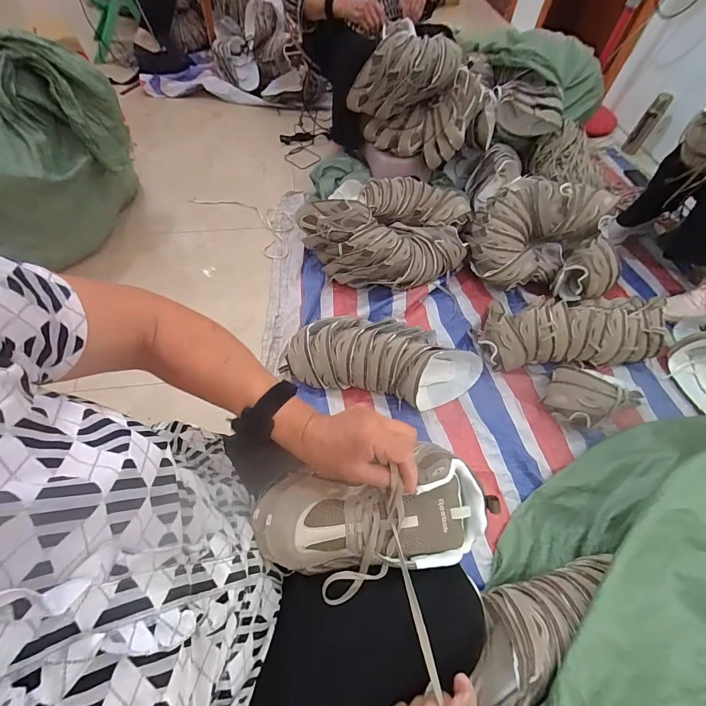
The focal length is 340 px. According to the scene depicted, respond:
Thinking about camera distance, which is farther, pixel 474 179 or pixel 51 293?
pixel 474 179

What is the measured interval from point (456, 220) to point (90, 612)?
3.854ft

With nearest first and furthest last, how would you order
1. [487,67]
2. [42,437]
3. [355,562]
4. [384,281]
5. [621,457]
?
1. [42,437]
2. [355,562]
3. [621,457]
4. [384,281]
5. [487,67]

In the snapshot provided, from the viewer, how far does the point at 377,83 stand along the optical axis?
1024 mm

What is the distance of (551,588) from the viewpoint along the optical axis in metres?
0.605

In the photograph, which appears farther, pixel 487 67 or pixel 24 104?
pixel 487 67

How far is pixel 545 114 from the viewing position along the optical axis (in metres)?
1.147

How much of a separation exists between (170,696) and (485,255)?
43.28 inches

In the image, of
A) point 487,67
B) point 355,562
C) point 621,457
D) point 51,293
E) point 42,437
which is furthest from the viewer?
point 487,67

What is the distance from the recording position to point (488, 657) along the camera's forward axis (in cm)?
60.3

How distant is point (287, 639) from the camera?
0.485m

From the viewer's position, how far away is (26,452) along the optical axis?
179mm

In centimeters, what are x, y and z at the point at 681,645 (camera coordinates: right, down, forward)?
(50.6, 45.0, 53.0)

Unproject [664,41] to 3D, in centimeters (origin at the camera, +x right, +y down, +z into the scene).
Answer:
(138.0, -138.3, 152.6)

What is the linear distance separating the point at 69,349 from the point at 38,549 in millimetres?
132

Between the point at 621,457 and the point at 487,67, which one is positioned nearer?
the point at 621,457

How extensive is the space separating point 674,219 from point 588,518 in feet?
4.173

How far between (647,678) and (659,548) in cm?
18.5

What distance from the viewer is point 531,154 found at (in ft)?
4.332

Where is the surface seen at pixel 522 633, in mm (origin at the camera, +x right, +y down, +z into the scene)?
(270, 446, 547)

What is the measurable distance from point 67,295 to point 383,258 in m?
0.835

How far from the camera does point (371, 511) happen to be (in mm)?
361

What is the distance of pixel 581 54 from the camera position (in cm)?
132.1
